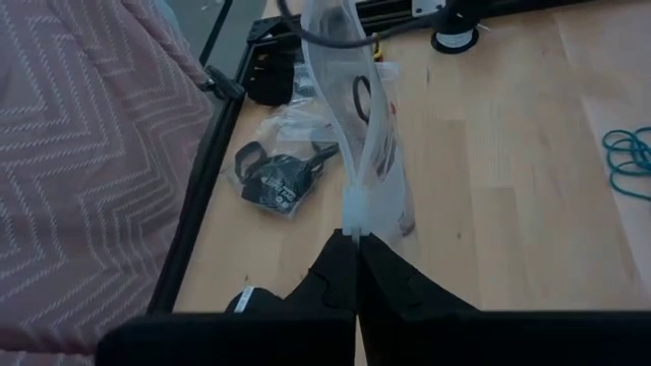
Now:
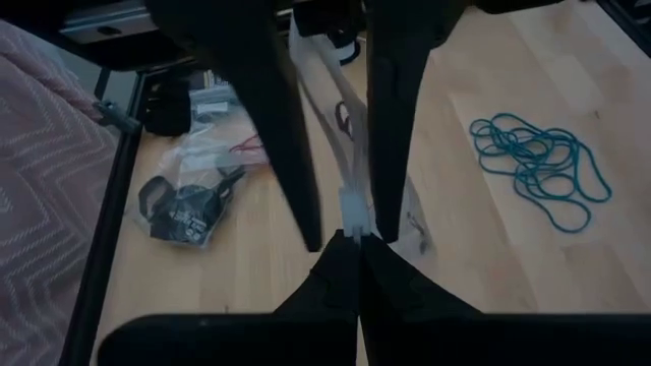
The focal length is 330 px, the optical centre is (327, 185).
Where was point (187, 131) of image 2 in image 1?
[287, 102]
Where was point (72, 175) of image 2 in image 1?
[173, 132]
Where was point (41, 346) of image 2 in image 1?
[130, 274]
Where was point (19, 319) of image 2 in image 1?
[118, 249]
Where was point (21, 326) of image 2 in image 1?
[119, 255]
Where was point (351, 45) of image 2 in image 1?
[468, 32]
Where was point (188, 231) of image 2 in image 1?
[278, 198]
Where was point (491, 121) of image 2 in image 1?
[634, 134]
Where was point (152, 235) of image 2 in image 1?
[242, 196]
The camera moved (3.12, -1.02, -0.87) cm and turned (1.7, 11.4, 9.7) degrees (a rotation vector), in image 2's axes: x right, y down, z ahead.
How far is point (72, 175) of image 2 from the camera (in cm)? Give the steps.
Match in image 1: (173, 132)
Lens distortion: small
Corrected for the turn = (173, 132) rotated by (-1.7, -11.4, -9.7) degrees = (77, 172)
Disparity in x = 77 - 72 = 5 px, too small to triangulate
Depth ≈ 111.9 cm
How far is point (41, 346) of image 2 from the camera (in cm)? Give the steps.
Match in image 1: (130, 274)
Lens distortion: small
Corrected for the turn = (130, 274) rotated by (-1.7, -11.4, -9.7) degrees = (48, 343)
Disparity in x = 48 - 41 = 7 px, too small to triangulate
Depth ≈ 89.2 cm
